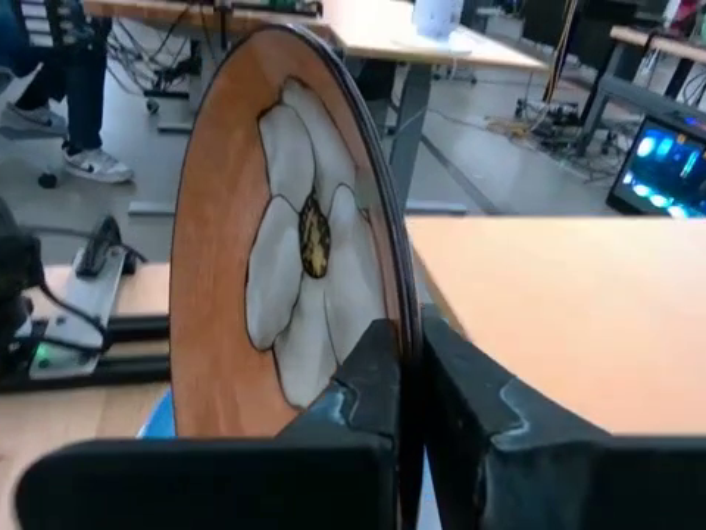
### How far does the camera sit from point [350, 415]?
It's 2.5 in away.

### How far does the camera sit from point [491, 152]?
It's 133.1 in away.

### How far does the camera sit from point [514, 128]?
It's 148.4 in away.

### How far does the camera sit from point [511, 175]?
It's 120.4 in away.

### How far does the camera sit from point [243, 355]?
It's 7.4 in away.

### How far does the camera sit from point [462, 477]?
It's 2.7 in away.

